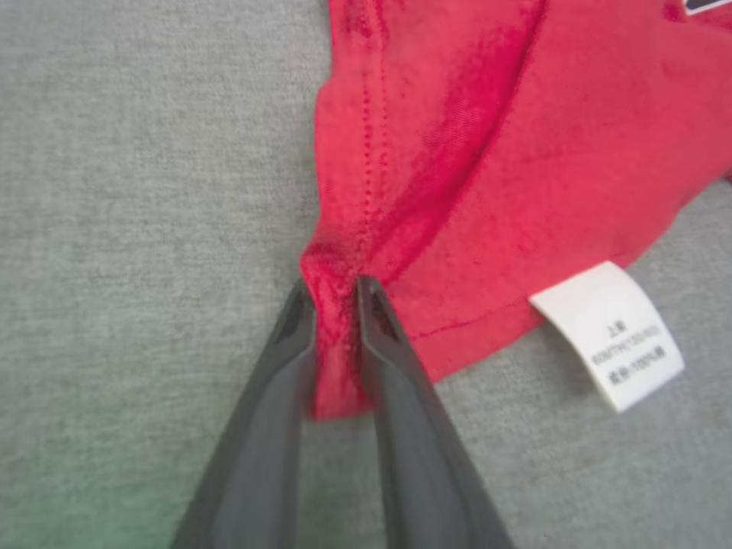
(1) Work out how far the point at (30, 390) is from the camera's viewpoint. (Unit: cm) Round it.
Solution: ~7 cm
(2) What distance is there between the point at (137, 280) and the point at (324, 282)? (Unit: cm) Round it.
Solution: ~4 cm
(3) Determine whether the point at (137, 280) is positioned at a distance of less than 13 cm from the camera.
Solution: yes
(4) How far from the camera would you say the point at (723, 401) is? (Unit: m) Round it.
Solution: ~0.12 m
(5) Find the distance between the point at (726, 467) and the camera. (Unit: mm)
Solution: ~110 mm
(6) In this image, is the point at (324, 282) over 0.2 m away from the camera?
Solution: no
